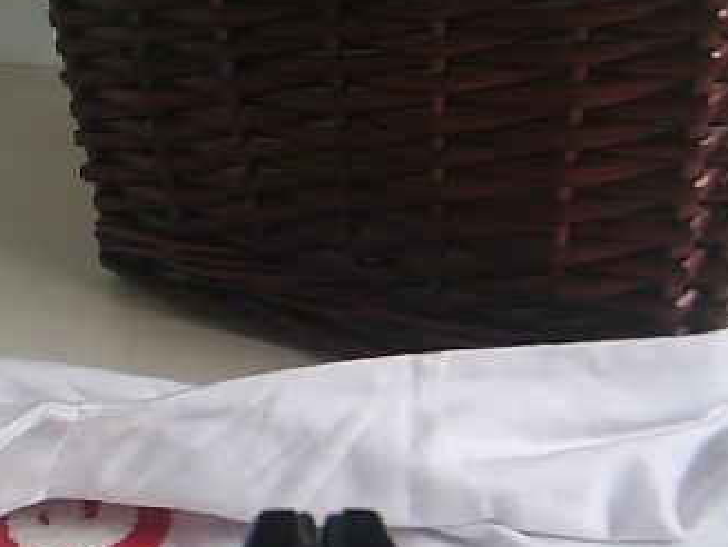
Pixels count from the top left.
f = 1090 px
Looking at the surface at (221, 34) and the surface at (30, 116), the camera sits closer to the surface at (221, 34).
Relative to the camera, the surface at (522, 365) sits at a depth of 36.1 centimetres.
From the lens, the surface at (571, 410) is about 36.5 centimetres away.
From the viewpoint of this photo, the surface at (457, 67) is 34.8 centimetres away.
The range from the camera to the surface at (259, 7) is 37.1 centimetres.
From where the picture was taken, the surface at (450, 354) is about 36.0 centimetres away.
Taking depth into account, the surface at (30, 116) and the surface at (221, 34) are 33.4 centimetres apart.
